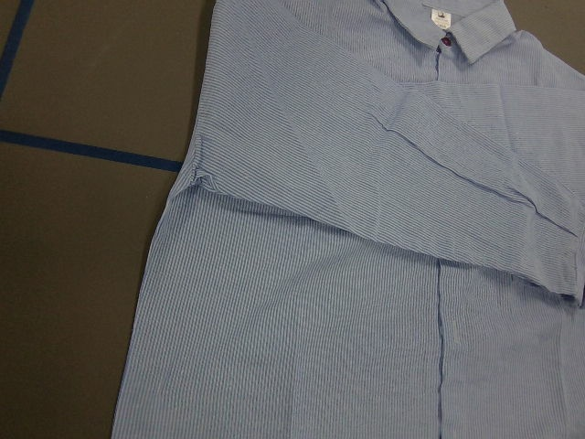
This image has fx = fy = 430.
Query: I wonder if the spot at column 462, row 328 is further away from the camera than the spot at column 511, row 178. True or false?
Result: false
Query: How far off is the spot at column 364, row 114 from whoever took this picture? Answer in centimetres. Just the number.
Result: 42.9
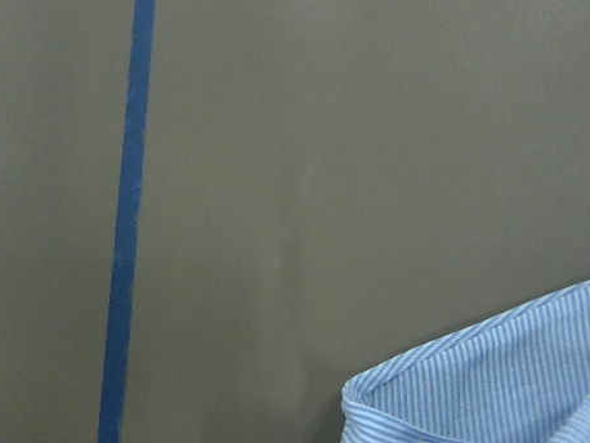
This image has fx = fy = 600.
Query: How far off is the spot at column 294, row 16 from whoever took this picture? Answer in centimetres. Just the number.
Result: 28.1
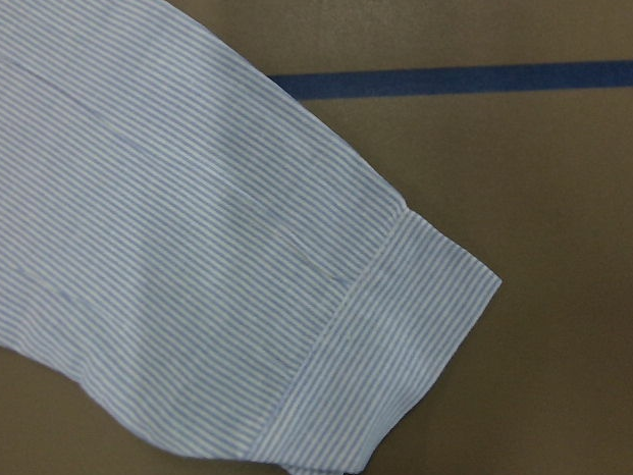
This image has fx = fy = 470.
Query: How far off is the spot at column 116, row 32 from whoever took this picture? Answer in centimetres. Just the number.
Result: 18.6
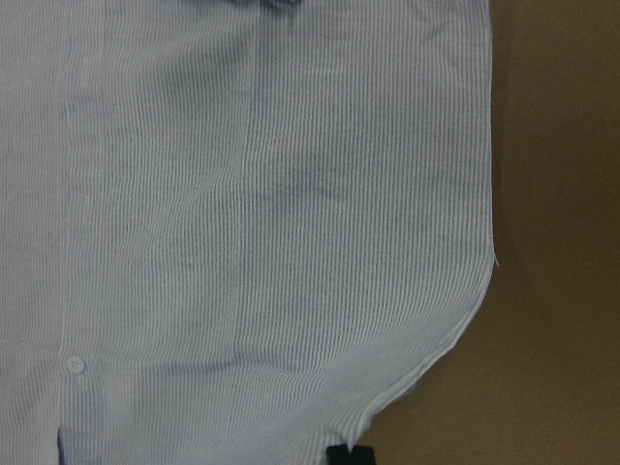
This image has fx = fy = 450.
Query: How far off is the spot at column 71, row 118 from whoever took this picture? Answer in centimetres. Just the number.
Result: 30.6
